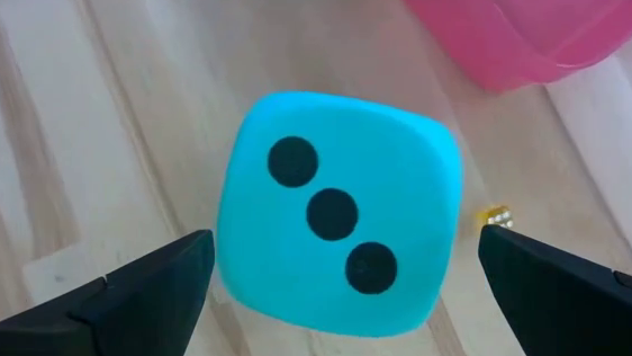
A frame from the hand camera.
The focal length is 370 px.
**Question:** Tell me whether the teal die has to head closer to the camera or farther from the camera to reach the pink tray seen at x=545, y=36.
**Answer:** Farther.

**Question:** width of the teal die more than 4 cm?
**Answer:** Yes.

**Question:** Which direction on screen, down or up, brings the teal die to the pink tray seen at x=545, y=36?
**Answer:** Up.

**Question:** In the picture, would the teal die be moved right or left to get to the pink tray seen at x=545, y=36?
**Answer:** Right.

